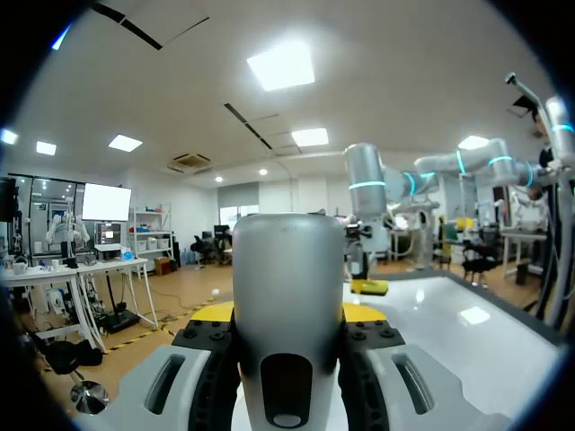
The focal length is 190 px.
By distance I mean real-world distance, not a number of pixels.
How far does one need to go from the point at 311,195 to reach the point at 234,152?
2.353 m

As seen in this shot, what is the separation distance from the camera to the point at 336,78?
169.8 cm

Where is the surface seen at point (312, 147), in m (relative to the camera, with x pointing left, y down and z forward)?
(-0.418, -1.550, 3.726)

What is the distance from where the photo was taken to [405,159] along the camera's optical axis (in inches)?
152.97

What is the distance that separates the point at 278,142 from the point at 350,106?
161.6cm

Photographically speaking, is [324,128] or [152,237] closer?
[324,128]

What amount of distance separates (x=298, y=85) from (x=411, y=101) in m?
1.600

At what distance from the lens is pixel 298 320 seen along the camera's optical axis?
0.068 metres

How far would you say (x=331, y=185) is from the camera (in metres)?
4.952

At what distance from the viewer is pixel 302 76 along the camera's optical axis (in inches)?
62.49

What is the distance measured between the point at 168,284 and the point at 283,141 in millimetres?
3488

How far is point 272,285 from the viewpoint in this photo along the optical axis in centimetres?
7.0

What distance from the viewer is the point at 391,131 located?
2.823 metres

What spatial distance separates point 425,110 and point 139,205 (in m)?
6.045

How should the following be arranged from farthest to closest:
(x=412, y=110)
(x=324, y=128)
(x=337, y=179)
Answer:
(x=337, y=179)
(x=324, y=128)
(x=412, y=110)

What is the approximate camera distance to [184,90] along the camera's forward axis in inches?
62.46

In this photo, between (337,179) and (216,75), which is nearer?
(216,75)

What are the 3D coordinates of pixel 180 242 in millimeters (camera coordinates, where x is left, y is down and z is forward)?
(3076, 566, 4577)

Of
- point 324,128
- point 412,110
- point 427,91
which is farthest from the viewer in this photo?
point 324,128

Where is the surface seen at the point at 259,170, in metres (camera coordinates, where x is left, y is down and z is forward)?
(0.839, -1.335, 4.695)

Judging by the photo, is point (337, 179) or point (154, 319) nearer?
point (154, 319)

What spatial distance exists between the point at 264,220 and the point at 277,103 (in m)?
2.678

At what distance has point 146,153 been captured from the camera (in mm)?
2899
